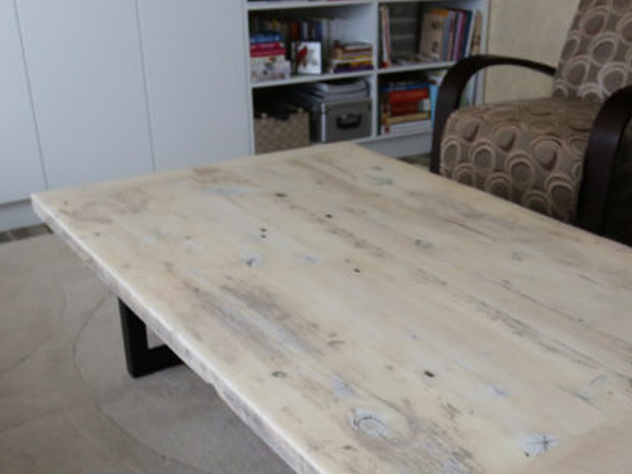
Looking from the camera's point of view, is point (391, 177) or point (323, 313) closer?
point (323, 313)

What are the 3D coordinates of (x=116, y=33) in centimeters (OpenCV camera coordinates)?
(-71, -70, 296)

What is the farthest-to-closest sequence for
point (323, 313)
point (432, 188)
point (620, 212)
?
point (620, 212) → point (432, 188) → point (323, 313)

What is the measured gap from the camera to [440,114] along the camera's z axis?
2.82 metres

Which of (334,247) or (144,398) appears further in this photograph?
(144,398)

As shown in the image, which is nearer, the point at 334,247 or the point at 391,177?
the point at 334,247

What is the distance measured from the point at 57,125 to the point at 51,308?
2.89ft

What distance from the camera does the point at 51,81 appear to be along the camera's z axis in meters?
2.90

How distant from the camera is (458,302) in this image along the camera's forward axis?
4.03ft

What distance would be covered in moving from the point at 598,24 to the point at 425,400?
2278mm

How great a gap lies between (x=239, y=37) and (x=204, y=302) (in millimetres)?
2122

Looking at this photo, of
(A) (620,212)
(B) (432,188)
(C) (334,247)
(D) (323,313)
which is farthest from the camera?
(A) (620,212)

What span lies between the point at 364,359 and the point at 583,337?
33 cm

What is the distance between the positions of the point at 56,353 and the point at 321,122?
1.75m

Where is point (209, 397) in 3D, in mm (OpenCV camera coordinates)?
(-252, 388, 1830)

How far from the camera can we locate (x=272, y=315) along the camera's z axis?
1202mm

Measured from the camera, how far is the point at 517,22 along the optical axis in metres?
3.60

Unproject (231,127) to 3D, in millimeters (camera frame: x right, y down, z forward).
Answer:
(-334, -425, 3273)

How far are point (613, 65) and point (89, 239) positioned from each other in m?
2.01

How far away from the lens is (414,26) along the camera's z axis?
3.73 m

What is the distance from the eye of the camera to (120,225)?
1.60 meters

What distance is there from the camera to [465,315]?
1.19 metres

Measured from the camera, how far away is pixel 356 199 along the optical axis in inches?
68.4
